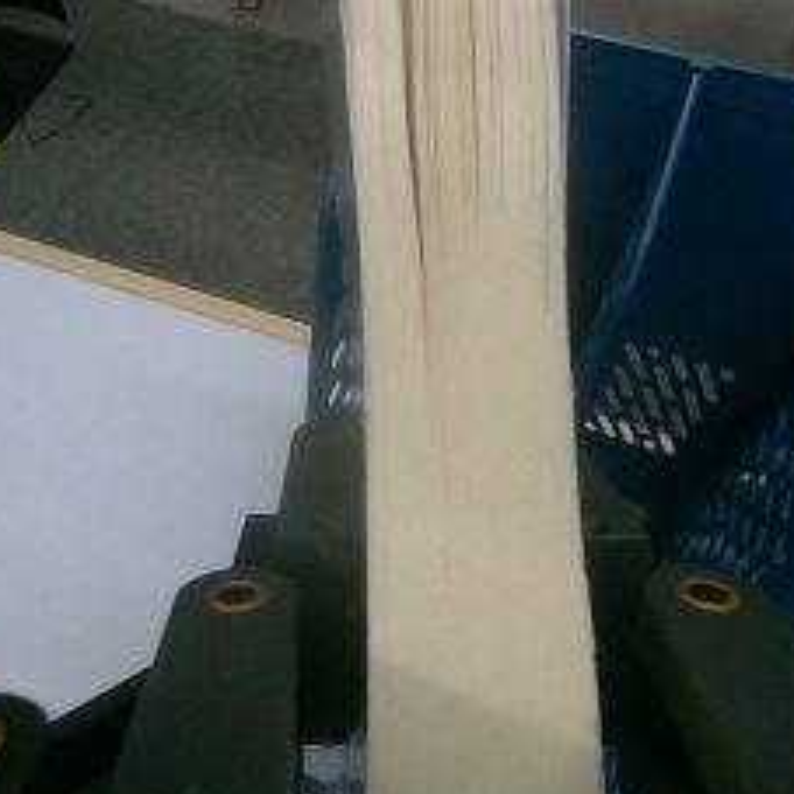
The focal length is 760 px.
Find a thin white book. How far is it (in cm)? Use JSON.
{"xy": [484, 697], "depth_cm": 6.7}
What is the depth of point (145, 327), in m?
0.513
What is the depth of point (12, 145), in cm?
151.1
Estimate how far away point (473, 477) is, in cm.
7.3
